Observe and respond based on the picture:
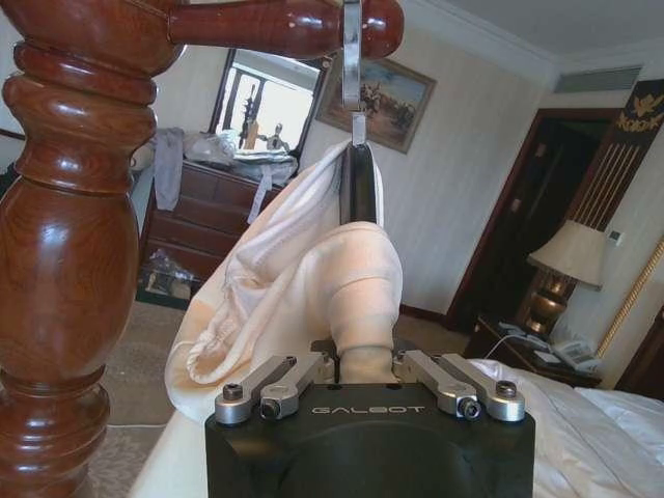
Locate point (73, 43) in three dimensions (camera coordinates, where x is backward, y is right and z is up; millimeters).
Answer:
(-195, -126, 102)

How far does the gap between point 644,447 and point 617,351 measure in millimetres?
834

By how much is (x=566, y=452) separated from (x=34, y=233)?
1553 millimetres

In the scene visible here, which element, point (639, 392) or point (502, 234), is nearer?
point (639, 392)

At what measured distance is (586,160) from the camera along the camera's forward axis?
3.227 m

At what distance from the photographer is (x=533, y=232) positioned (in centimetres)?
352.6

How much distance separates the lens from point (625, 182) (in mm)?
2508

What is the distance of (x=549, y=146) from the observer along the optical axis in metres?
3.447

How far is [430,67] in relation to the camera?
3206 mm

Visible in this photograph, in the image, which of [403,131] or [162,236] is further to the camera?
[403,131]

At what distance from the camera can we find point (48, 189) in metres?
0.218

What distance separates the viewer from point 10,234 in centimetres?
21.7

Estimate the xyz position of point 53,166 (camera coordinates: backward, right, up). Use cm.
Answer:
(-21.4, -14.8, 4.6)

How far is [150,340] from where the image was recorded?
2223 mm

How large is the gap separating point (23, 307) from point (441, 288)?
3.859m

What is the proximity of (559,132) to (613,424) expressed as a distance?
258.5 cm

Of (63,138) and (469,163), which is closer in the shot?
(63,138)
